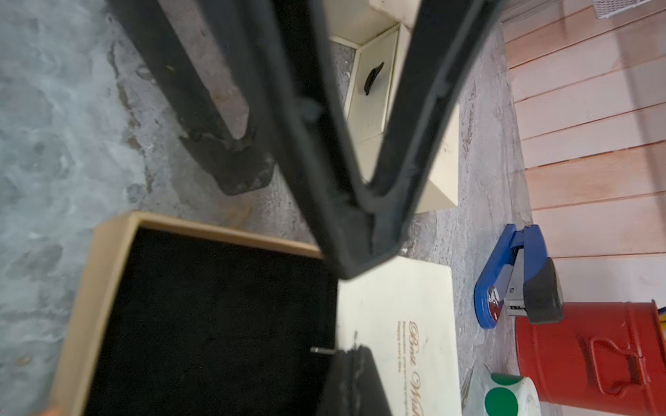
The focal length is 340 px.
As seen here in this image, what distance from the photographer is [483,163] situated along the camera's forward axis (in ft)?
1.216

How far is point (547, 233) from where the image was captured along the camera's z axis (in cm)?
50.7

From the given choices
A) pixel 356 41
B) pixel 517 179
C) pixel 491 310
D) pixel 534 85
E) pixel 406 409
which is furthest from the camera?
pixel 534 85

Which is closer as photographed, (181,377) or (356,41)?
(181,377)

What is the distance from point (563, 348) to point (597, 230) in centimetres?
24.2

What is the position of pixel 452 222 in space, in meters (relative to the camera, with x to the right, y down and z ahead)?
(0.102, 0.010, 0.282)

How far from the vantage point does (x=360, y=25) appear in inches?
7.34

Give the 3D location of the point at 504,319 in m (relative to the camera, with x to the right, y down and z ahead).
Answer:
(0.170, 0.101, 0.333)

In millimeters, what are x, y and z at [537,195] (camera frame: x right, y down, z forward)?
(331, -20, 525)

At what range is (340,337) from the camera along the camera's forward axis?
120 mm

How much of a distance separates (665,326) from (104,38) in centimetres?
43.8

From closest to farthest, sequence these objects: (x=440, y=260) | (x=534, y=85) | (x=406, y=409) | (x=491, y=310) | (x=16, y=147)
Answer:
(x=16, y=147) → (x=406, y=409) → (x=440, y=260) → (x=491, y=310) → (x=534, y=85)

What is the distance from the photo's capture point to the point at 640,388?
0.890 ft

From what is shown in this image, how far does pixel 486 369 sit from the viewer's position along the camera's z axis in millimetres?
283

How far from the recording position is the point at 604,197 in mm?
466

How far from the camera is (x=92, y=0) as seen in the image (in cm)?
11.1

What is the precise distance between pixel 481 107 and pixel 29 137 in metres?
0.414

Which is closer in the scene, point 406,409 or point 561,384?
point 406,409

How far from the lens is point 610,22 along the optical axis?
49.3 centimetres

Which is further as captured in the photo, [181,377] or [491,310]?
[491,310]

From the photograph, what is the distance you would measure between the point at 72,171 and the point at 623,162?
24.07 inches

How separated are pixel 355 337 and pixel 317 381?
0.79 inches

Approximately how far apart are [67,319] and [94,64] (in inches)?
2.80
